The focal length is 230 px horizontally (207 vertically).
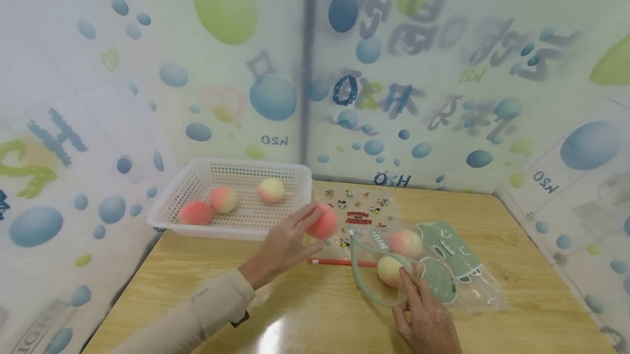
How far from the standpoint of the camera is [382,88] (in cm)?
58.9

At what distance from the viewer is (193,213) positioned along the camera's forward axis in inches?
21.75

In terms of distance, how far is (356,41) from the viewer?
0.53 meters

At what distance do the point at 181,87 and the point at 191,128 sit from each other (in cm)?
13.5

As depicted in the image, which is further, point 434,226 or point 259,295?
point 434,226

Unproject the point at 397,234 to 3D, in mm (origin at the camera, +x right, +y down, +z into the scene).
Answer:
(190, 159, 574)

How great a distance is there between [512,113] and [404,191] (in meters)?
0.37

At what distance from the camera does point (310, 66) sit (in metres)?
0.54

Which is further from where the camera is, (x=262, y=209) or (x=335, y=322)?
(x=262, y=209)

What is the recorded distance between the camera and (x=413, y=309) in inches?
14.41

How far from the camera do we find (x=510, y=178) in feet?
2.46

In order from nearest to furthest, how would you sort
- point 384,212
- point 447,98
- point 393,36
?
1. point 393,36
2. point 447,98
3. point 384,212

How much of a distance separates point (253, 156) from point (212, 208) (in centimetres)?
21.9

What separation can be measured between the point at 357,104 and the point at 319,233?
39.4 cm

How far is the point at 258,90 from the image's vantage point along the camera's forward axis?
0.58m

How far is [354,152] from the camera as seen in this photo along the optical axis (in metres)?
0.73

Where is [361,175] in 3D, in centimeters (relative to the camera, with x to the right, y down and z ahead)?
(14.1, -0.2, 78.8)

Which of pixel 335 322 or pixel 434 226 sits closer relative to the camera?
pixel 335 322

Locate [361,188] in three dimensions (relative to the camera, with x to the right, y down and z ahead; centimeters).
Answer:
(13.4, 4.3, 76.5)

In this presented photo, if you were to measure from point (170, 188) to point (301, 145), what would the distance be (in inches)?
14.49

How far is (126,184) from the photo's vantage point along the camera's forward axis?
18.72 inches

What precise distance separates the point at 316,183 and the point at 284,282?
1.162 ft

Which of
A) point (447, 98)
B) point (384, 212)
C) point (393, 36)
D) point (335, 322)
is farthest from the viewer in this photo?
point (384, 212)
